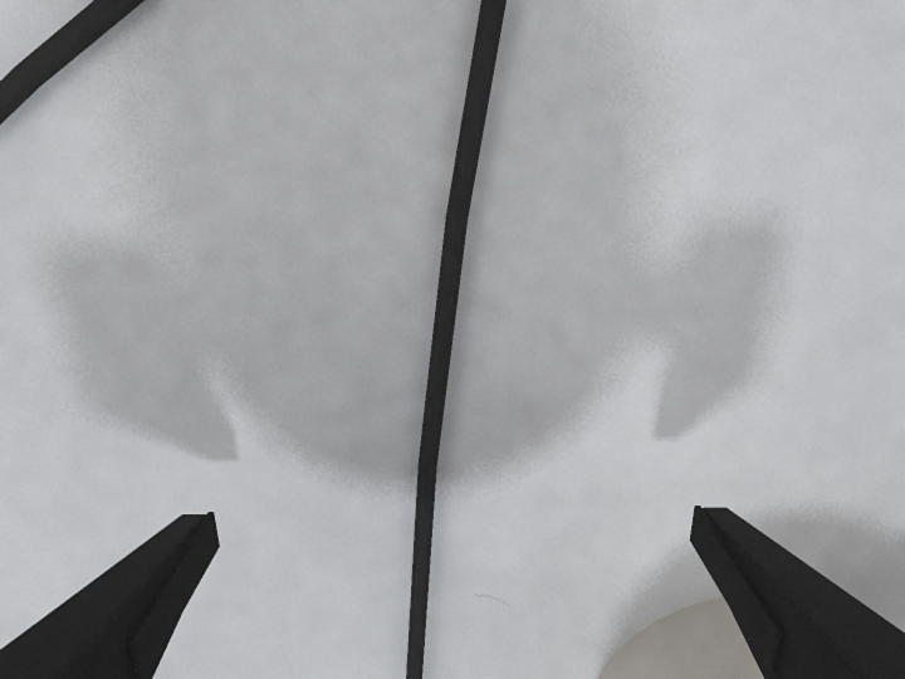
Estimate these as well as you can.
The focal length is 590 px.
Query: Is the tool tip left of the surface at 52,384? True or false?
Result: False
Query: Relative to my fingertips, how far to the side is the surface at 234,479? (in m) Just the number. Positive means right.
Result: -0.050
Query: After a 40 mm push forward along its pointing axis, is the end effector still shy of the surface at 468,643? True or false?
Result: False
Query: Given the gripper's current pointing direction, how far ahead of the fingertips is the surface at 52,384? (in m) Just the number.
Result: 0.018
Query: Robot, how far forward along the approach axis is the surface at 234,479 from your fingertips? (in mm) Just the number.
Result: 20
